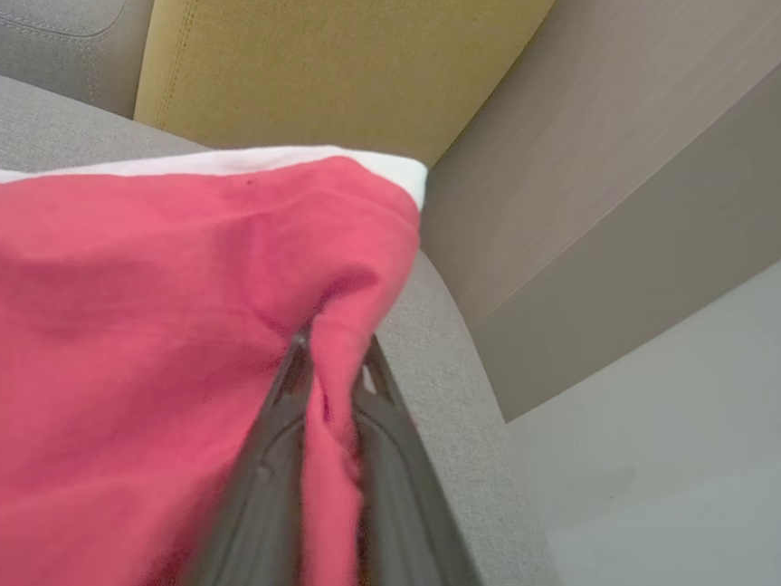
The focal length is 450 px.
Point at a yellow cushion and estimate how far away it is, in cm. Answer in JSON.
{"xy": [341, 43], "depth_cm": 36.7}
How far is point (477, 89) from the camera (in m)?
0.420
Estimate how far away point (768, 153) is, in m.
0.305
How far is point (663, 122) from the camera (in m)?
0.312
